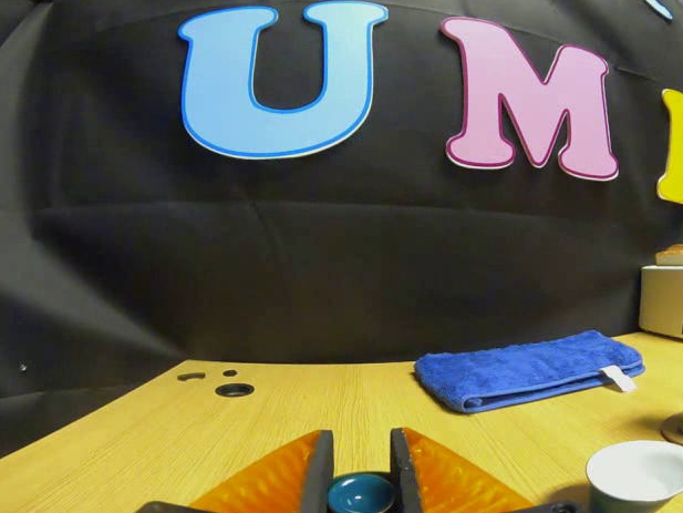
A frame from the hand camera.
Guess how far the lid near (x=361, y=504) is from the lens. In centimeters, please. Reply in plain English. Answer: 9.1 cm from the camera.
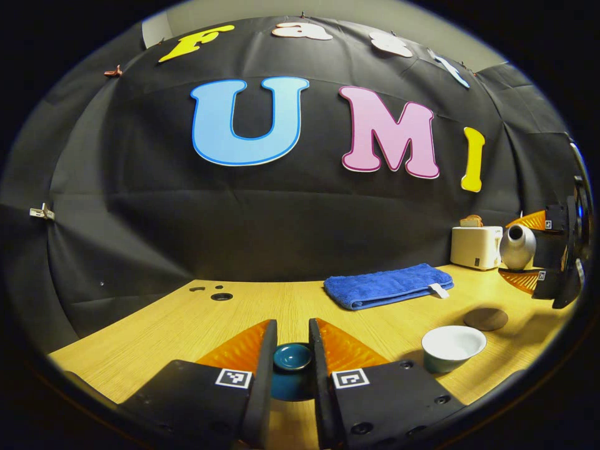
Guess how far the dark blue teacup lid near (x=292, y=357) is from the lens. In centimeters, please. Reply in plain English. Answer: 9.6 cm from the camera.
